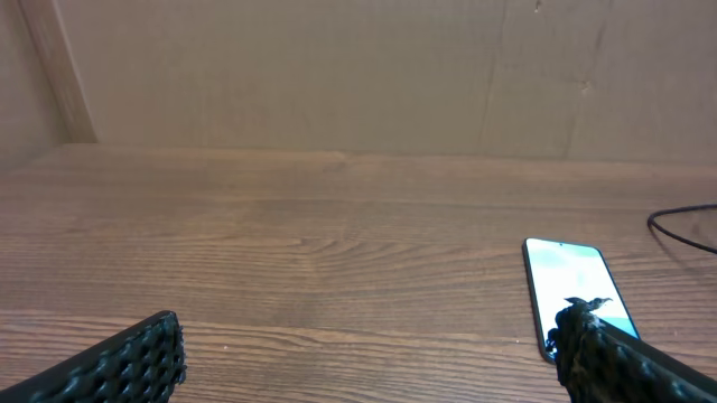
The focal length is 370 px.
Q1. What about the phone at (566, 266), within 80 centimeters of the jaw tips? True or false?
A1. true

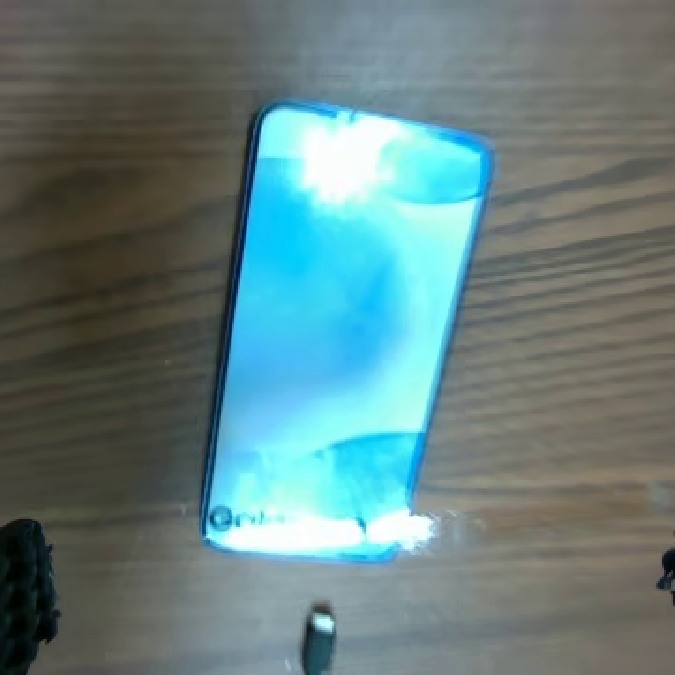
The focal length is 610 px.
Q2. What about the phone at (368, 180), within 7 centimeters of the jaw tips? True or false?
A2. false

